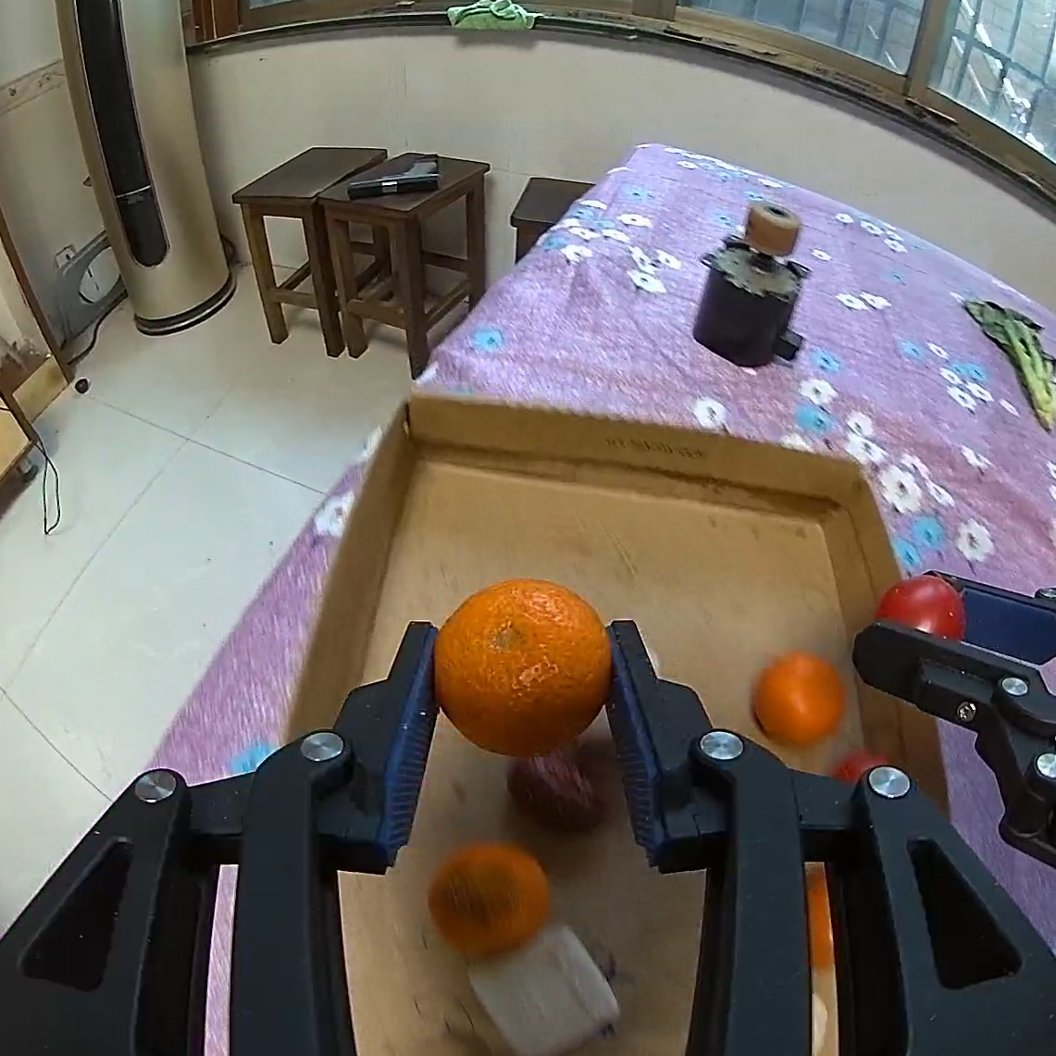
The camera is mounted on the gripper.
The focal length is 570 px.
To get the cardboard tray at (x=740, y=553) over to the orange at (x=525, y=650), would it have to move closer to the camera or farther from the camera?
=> closer
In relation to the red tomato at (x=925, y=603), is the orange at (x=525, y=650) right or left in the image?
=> left
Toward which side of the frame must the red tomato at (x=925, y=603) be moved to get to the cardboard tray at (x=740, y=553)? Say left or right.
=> left
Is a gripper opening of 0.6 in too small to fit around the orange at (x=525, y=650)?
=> yes
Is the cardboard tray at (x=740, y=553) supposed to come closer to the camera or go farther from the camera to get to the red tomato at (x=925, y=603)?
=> closer
